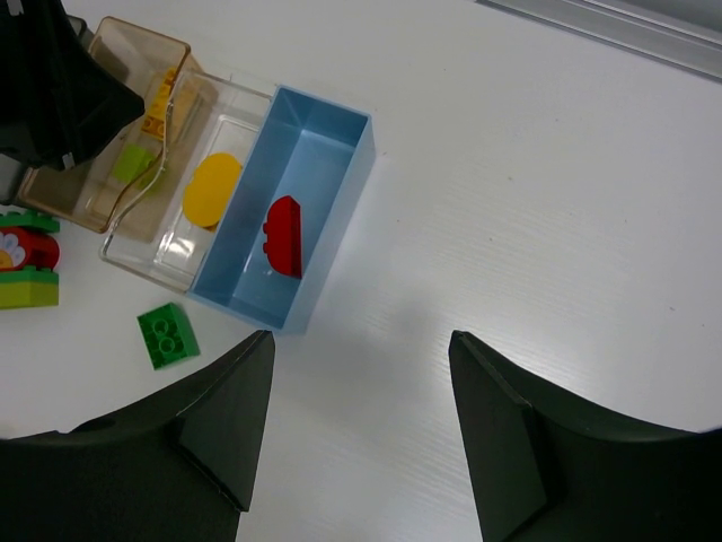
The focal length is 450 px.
the blue bin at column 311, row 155 offset from the gripper tips along pointing direction: 9.9 inches
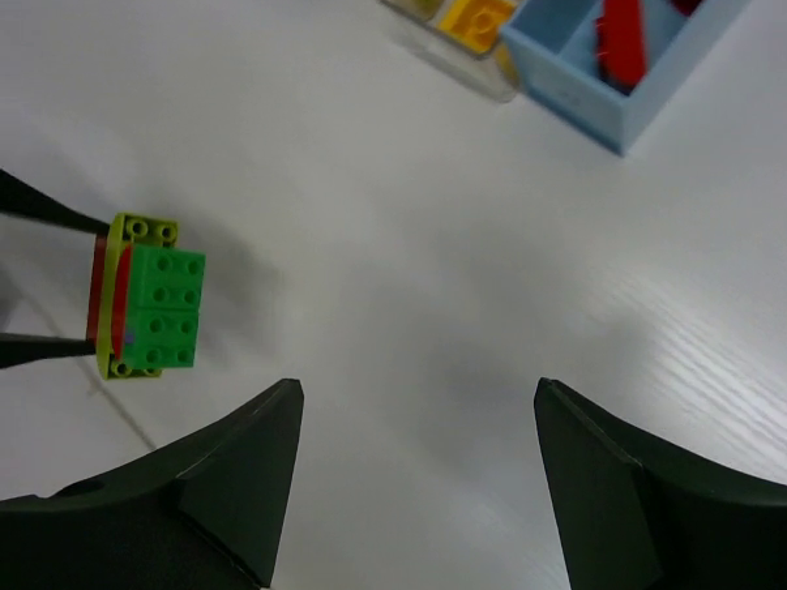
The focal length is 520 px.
the blue bin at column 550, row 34 offset from the gripper tips along pointing direction: 8.7 inches
